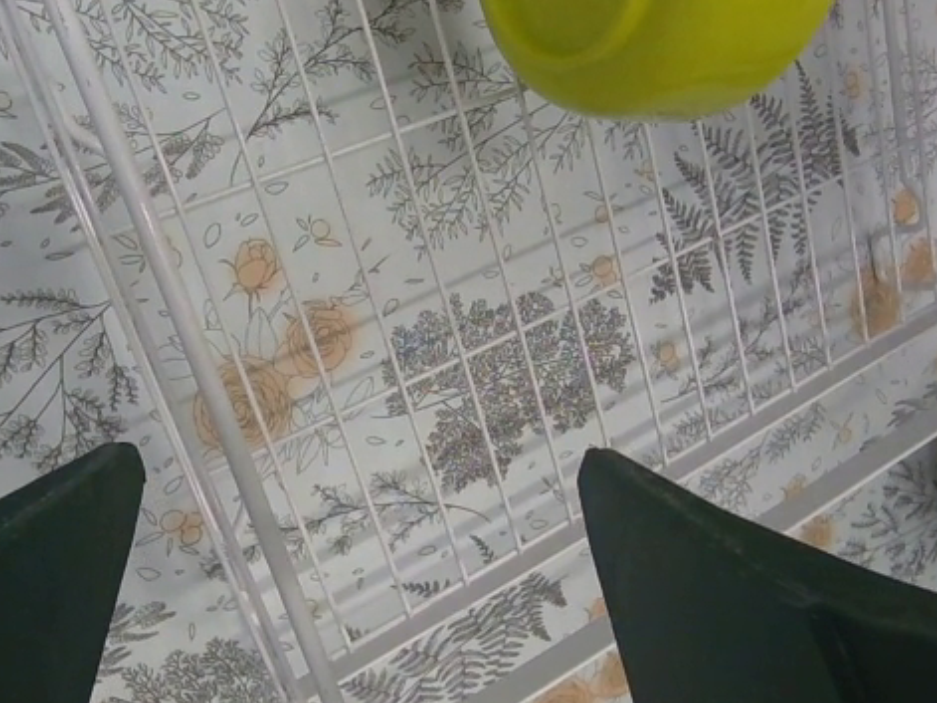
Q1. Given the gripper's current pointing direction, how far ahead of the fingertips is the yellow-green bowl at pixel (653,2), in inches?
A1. Roughly 4.8 in.

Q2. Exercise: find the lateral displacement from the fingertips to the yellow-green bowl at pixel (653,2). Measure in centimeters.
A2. Right: 7.5 cm.

